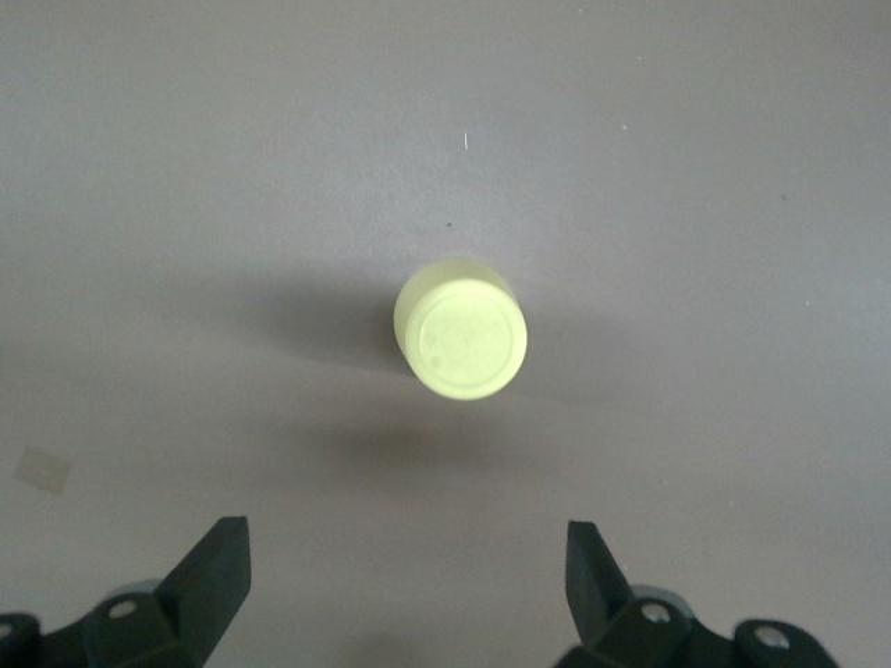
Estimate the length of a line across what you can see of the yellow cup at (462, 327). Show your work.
True span ≈ 5.8 cm
Endpoints: (405, 359), (515, 299)
Apparent span = √((515 - 405)² + (359 - 299)²) = 125 px
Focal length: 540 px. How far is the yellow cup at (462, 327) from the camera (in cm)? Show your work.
Depth = focal length × true span / apparent span = 540 × 5.8 / 125 = 25.1 cm
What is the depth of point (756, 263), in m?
0.33
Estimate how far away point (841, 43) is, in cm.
31.6
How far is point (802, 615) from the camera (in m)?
0.37
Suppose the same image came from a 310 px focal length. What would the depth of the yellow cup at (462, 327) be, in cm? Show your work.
Depth = focal length × true span / apparent span = 310 × 5.8 / 125 = 14.4 cm
